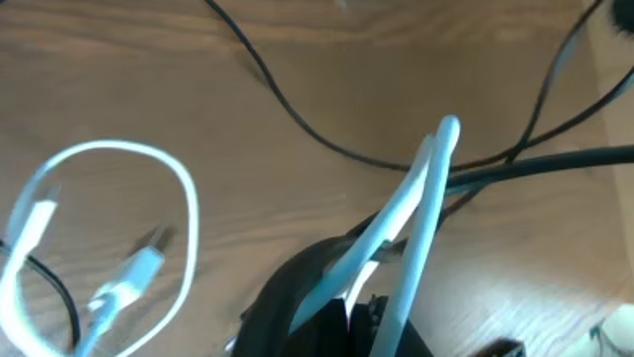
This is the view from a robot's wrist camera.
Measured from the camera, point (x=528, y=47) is 0.741 m away.
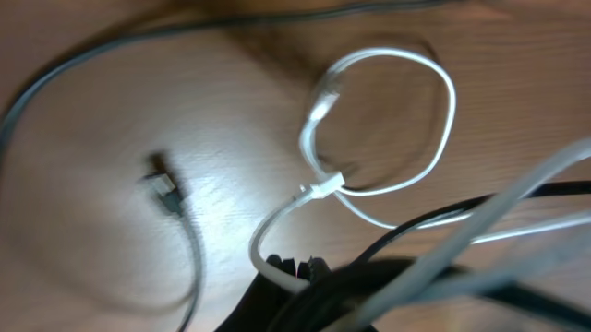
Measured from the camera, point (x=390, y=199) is 0.225 m away.
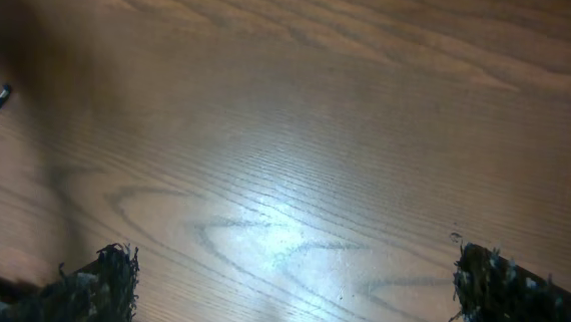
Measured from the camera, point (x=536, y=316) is 0.063 m away.
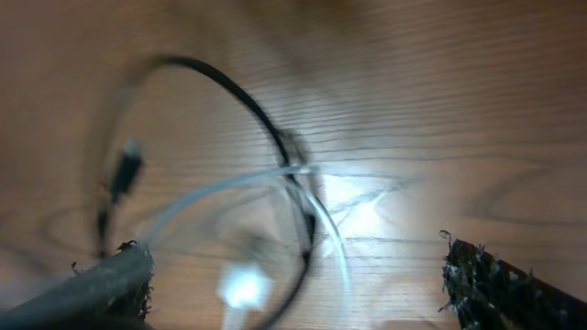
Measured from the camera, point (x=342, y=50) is 0.196 m away.
